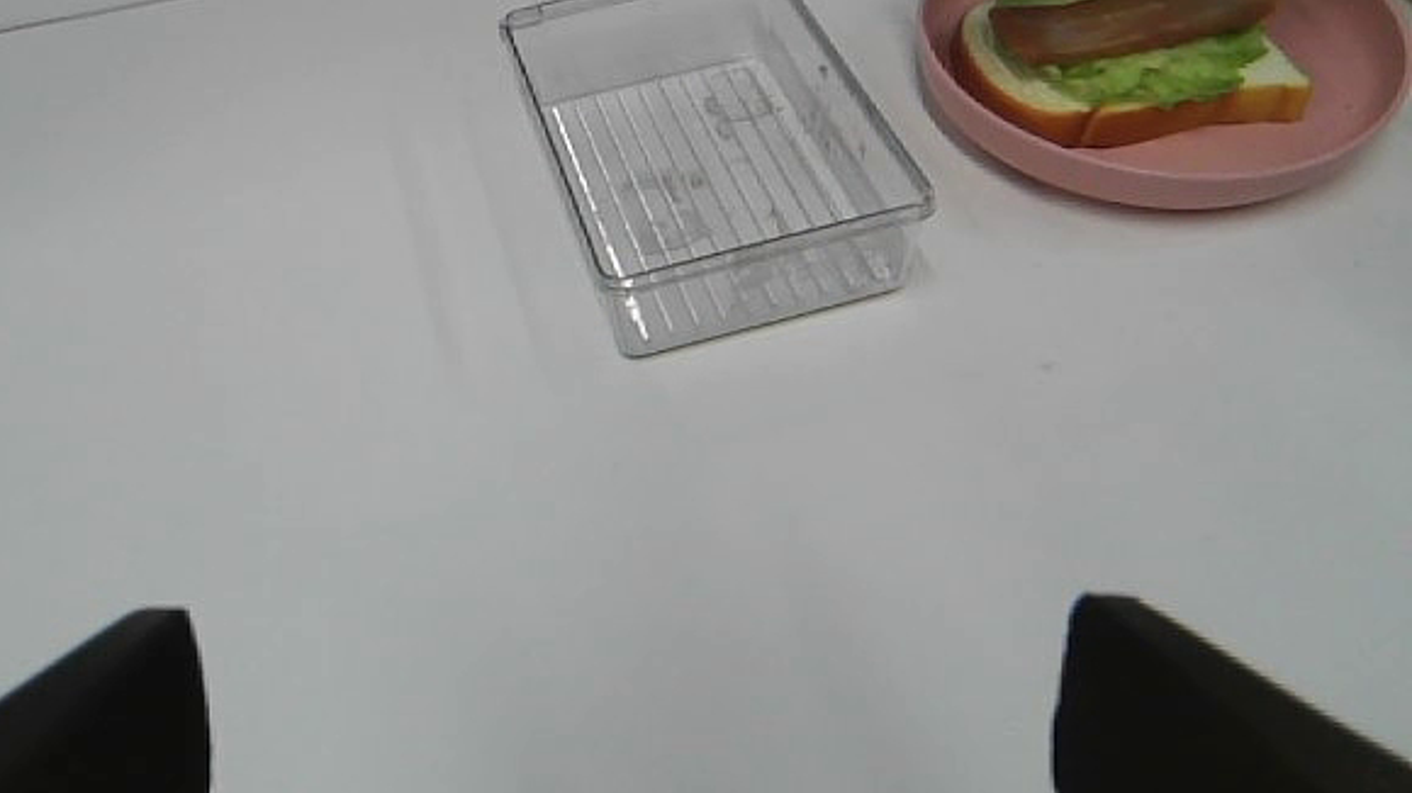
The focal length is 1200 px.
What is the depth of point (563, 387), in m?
0.467
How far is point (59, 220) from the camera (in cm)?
55.2
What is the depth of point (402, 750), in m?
0.375
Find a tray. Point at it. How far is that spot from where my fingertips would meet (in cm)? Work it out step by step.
Where the fingertips would meet: pixel (628, 685), depth ~ 12.1 cm
Tray: pixel (719, 142), depth ~ 55.9 cm
Ahead = object depth - fingertip depth = 55.9 - 12.1 = 43.8 cm
Right of the fingertips ~ 4.2 cm
Down from the fingertips ~ -13.8 cm
Total distance = sqrt(ahead**2 + right**2 + down**2) = sqrt(43.8**2 + 4.2**2 + (-13.8)**2) = 46.1 cm
